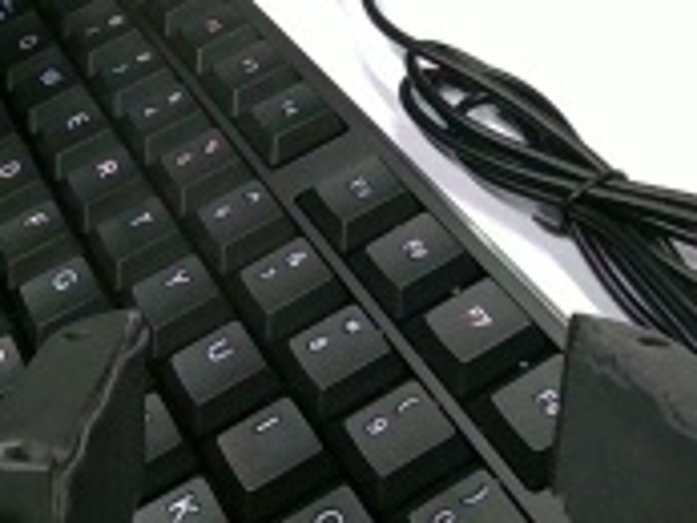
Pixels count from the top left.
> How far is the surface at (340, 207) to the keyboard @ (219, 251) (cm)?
2.5 cm
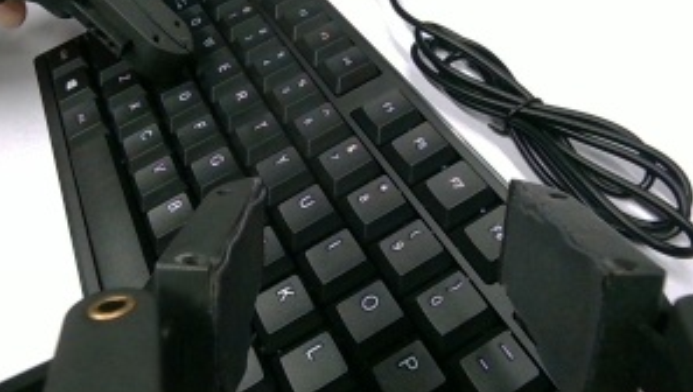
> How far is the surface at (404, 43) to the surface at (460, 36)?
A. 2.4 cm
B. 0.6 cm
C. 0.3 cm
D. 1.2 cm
A.
